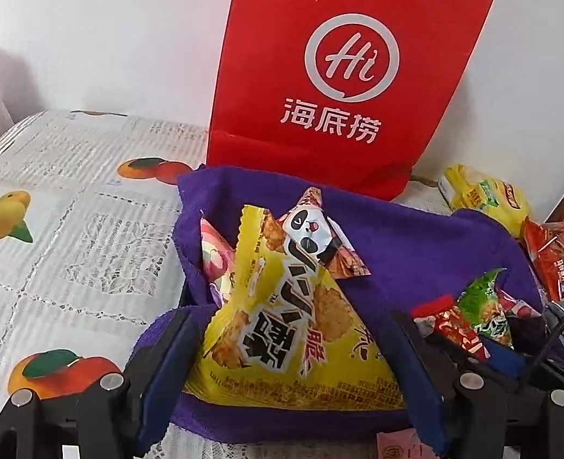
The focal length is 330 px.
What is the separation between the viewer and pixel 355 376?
9.5 cm

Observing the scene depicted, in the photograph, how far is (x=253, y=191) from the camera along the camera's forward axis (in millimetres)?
291

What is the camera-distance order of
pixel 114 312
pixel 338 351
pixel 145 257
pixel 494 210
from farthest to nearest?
pixel 494 210 → pixel 145 257 → pixel 114 312 → pixel 338 351

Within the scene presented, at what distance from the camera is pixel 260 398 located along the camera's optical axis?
0.303 ft

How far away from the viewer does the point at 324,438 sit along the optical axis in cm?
16.7

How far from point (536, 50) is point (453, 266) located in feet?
1.16

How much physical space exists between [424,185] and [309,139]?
0.23 meters

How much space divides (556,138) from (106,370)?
2.243 feet

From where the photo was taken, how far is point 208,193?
0.26 metres

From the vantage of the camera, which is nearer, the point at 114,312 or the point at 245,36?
the point at 114,312

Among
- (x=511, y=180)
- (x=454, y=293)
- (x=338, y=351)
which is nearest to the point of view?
(x=338, y=351)

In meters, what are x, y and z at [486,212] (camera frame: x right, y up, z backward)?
(0.259, 0.022, -0.367)

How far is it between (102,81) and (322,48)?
0.30 m

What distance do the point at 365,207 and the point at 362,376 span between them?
0.761ft

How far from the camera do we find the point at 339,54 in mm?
253

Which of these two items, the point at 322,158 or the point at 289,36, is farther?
the point at 322,158

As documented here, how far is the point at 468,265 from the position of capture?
0.32 metres

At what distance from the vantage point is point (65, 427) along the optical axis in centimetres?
5.9

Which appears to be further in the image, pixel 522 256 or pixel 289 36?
pixel 522 256

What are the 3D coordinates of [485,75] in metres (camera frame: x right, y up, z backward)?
(0.280, 0.214, -0.362)

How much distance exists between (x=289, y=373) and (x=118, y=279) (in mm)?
172

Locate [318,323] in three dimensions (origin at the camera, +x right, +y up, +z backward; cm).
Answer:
(1.1, -2.9, -9.9)

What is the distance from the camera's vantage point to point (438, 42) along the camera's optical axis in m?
0.24
